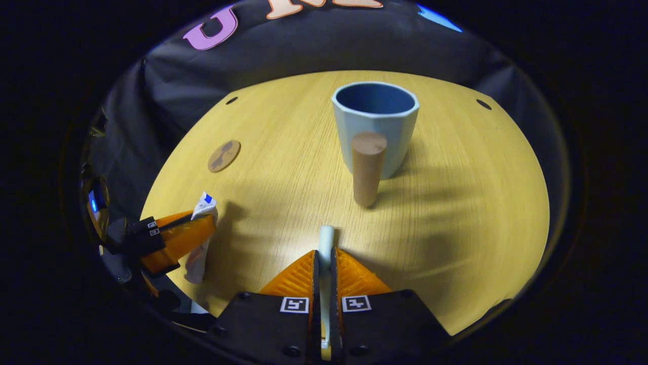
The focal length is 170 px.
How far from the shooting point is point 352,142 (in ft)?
0.297

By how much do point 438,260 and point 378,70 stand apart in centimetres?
57.9

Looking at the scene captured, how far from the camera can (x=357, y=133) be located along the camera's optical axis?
0.407 ft

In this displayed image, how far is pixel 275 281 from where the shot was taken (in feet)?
0.276

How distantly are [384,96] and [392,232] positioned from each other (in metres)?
0.165

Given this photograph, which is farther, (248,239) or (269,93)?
(269,93)

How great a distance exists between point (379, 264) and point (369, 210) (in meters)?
0.068

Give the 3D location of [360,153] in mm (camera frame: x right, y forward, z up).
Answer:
(20, 86, 21)

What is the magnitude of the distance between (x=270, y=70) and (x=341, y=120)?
22.43 inches

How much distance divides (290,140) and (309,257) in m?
0.207

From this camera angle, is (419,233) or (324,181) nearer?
(419,233)

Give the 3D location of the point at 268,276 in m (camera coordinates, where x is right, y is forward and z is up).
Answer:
(-0.065, 0.152, -0.117)

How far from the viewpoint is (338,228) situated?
6.57 inches

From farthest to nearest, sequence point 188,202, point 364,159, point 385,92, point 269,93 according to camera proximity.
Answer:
point 269,93, point 188,202, point 385,92, point 364,159

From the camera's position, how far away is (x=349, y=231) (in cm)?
16.3

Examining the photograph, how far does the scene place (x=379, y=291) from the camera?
0.070 m

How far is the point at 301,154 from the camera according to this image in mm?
232

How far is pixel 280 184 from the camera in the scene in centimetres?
21.2

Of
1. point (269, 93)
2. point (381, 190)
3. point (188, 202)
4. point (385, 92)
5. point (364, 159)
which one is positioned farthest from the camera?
point (269, 93)

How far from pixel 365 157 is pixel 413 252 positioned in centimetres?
12.7

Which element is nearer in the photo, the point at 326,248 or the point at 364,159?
the point at 364,159

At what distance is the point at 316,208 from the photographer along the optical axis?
0.603ft

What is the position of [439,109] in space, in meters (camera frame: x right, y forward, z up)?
(0.237, 0.235, 0.180)
